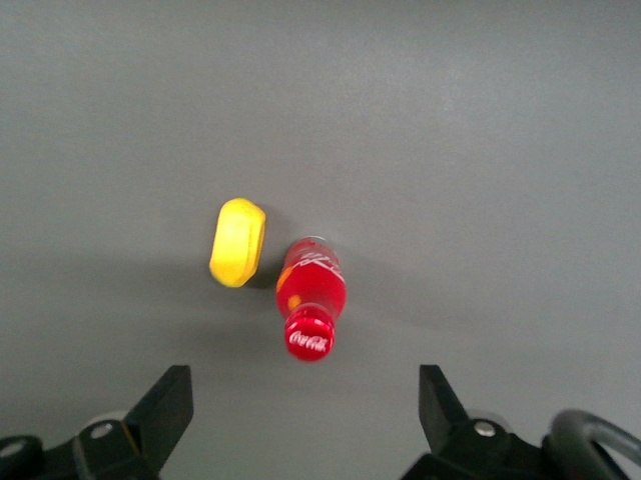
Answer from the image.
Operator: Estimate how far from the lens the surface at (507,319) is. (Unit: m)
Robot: 0.399 meters
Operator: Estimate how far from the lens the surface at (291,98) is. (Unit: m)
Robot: 0.351 meters
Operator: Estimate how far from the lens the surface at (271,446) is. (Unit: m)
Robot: 0.409 meters
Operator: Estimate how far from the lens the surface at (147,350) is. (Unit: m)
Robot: 0.383 meters
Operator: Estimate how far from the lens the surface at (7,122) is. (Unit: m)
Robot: 0.341 meters
